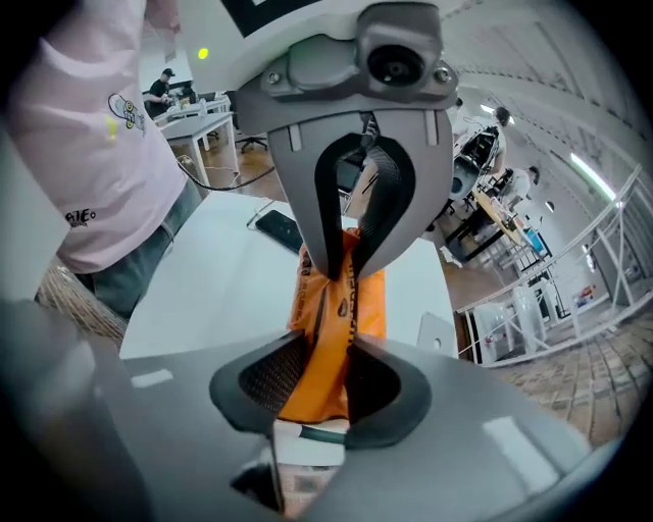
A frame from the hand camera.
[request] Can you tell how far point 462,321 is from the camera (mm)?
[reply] 1224 mm
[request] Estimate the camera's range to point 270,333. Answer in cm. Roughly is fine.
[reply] 27 cm
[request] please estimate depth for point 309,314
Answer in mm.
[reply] 91 mm
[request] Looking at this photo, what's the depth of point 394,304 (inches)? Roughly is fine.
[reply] 14 in
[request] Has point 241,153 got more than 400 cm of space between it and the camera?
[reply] No
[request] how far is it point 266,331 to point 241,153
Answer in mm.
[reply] 2827 mm
